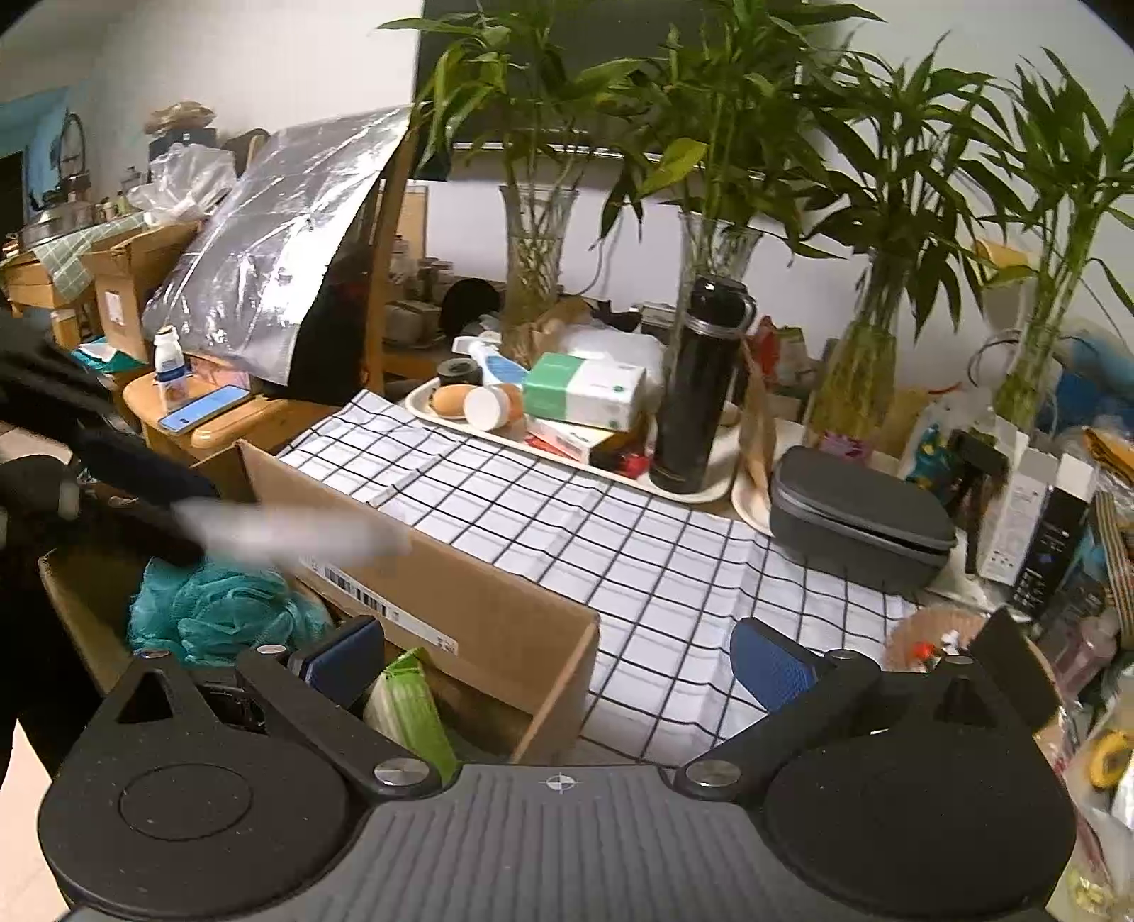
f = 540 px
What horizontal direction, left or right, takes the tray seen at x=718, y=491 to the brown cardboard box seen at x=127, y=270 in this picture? Left
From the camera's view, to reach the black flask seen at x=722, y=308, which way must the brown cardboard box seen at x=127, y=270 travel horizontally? Right
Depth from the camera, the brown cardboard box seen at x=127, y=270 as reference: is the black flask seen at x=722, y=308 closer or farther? Closer
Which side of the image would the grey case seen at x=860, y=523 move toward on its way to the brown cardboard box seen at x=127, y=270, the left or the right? Left
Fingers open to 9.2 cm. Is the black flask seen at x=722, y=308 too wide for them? No
